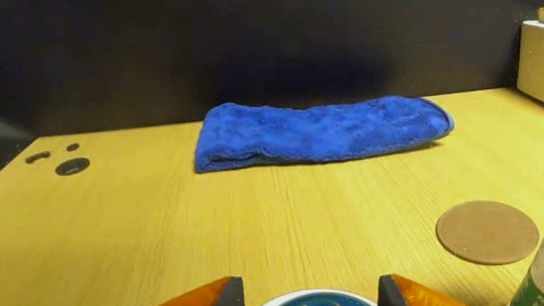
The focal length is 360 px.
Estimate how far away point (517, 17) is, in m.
0.569
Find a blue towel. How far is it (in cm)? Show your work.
Position in the image: (318, 130)
Opposite edges: (197, 139), (452, 119)
Apparent size = √((452 - 197)² + (139 - 119)²) = 256 px
Actual size ≈ 34.5 cm
Depth = focal length × actual size / apparent size = 360 × 34.5 / 256 = 48.5 cm
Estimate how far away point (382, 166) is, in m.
0.428
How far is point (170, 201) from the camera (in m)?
0.374
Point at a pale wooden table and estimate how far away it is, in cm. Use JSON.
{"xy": [164, 234], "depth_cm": 31.3}
